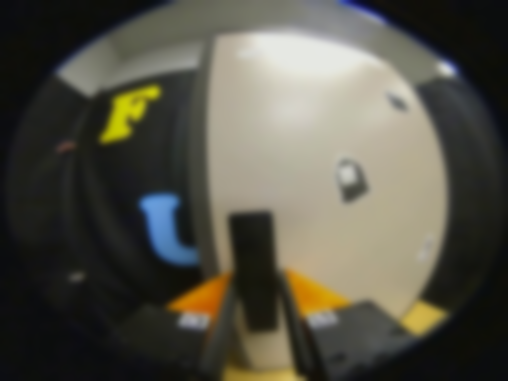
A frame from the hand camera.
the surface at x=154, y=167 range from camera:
0.518 metres
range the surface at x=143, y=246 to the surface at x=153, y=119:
0.532 metres
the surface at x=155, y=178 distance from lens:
0.515 metres
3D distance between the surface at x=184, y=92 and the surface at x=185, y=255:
0.702 metres
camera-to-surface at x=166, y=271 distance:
0.479 metres
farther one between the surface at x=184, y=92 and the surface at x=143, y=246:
The surface at x=184, y=92
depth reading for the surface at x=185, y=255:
0.491 metres
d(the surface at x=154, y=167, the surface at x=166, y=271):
0.416 metres
